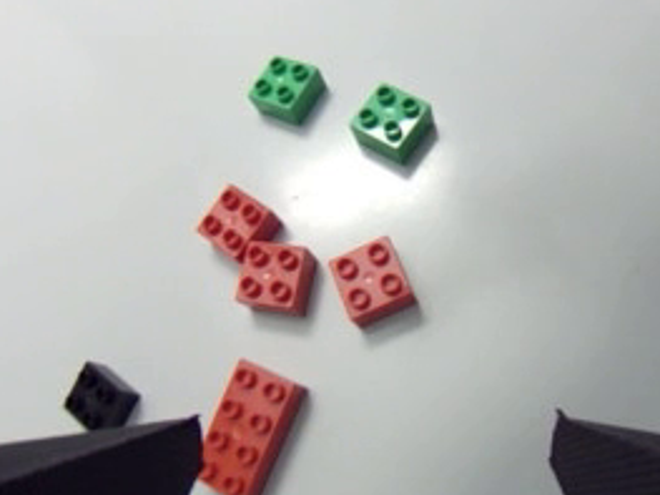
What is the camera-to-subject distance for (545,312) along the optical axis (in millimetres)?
252

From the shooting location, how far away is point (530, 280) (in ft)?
0.85

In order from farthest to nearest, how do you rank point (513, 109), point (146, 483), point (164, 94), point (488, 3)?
1. point (164, 94)
2. point (488, 3)
3. point (513, 109)
4. point (146, 483)

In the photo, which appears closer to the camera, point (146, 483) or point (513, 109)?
point (146, 483)

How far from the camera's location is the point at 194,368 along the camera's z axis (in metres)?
0.29

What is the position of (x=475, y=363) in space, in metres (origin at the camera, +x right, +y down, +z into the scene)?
(0.067, 0.053, 0.253)

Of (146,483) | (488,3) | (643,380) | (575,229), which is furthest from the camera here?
(488,3)

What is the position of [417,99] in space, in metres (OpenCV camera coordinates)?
(0.045, -0.077, 0.287)

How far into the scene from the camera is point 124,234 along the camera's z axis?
0.33 meters

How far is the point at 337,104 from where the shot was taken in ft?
1.06

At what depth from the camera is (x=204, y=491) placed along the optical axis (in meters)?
0.27

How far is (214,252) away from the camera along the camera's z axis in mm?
311

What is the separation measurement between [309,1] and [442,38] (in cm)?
9.9

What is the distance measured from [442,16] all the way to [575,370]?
0.22 m

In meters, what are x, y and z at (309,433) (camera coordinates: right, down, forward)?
(-0.010, 0.089, 0.263)

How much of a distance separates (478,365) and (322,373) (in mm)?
75

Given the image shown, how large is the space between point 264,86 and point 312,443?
19.4 cm

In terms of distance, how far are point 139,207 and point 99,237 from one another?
0.109ft

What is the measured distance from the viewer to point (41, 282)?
0.34 meters

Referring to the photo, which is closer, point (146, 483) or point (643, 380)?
point (146, 483)

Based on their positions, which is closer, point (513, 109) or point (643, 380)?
point (643, 380)

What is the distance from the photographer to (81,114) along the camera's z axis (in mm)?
385
